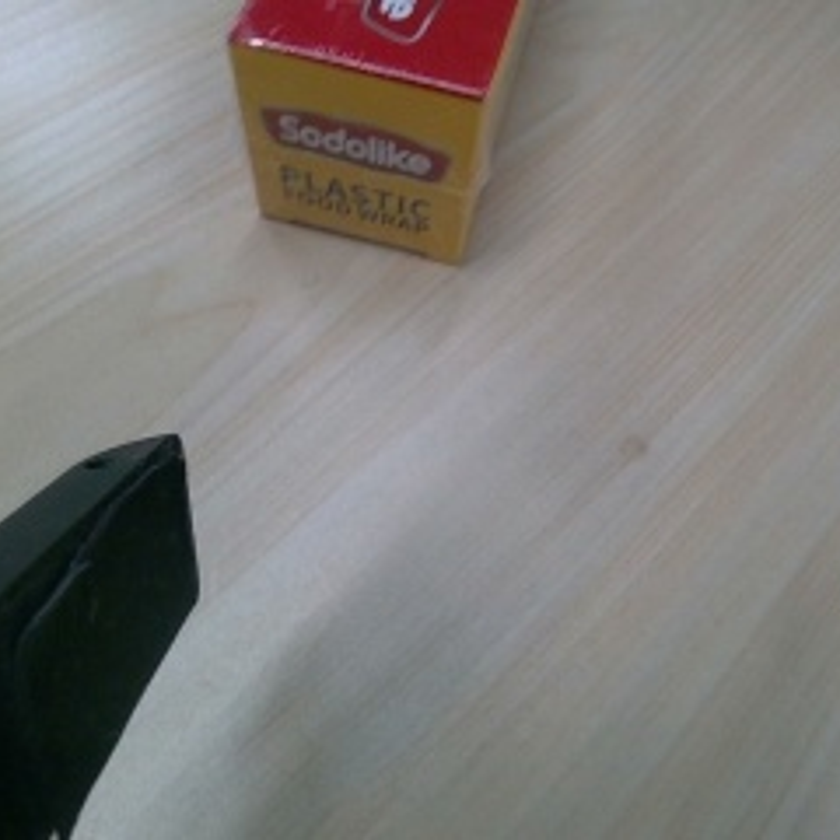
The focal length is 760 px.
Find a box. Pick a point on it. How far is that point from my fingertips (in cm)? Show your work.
Where the fingertips would meet: pixel (513, 470), depth: about 11.4 cm
Box: pixel (372, 78), depth: about 14.5 cm
Forward = object depth - fingertip depth = 14.5 - 11.4 = 3.1 cm
Right of the fingertips: about -2.4 cm
Down from the fingertips: about -7.3 cm
Straight-line distance = sqrt(forward^2 + right^2 + down^2) = sqrt(3.1^2 + (-2.4)^2 + (-7.3)^2) = 8.3 cm
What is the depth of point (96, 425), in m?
0.160
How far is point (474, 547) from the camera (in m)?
0.157
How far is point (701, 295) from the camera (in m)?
0.191
